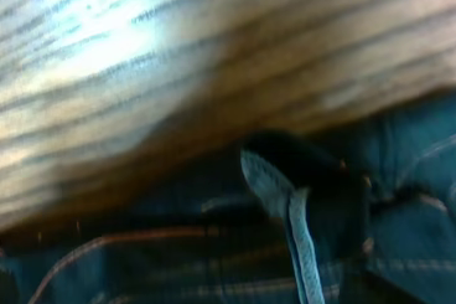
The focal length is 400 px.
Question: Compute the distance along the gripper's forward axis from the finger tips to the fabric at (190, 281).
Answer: 0.9 cm

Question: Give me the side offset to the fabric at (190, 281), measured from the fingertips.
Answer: right 0.4 cm

